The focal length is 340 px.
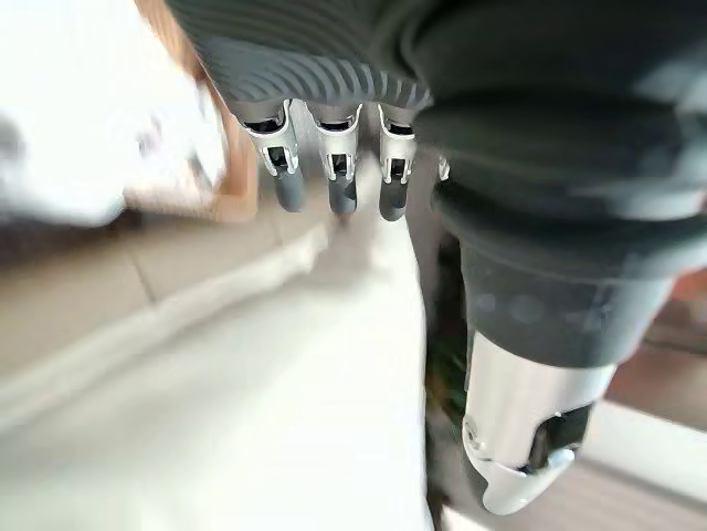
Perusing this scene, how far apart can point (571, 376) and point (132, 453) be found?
366mm

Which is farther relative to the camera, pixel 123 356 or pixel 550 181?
pixel 123 356

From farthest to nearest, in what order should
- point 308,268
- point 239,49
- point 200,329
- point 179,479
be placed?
point 308,268, point 200,329, point 179,479, point 239,49

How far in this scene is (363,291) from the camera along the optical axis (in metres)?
0.61

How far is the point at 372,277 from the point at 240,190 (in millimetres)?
266

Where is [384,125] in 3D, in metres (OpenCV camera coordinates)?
(0.007, -0.066, 0.138)

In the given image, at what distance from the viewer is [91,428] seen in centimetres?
30.5

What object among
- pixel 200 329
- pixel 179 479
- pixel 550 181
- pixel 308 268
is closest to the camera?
pixel 550 181

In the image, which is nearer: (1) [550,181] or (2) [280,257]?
(1) [550,181]

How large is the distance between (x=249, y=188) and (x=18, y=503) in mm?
435

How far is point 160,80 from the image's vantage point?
0.45 metres

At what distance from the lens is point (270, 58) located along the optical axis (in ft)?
0.24

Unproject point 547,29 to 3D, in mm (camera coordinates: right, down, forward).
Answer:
(22, -32, 43)

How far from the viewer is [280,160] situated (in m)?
0.15

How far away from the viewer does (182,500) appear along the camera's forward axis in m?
0.32

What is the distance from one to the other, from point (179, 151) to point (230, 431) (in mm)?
379

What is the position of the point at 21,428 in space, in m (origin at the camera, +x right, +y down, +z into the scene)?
(-0.289, 0.112, 0.288)

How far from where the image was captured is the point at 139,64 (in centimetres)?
42.1

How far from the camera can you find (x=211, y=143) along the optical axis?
52.4cm

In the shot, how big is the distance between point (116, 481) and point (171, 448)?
0.05 metres

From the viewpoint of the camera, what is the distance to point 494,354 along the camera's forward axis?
71 mm

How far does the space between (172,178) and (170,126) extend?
0.223ft

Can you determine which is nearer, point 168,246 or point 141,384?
point 141,384
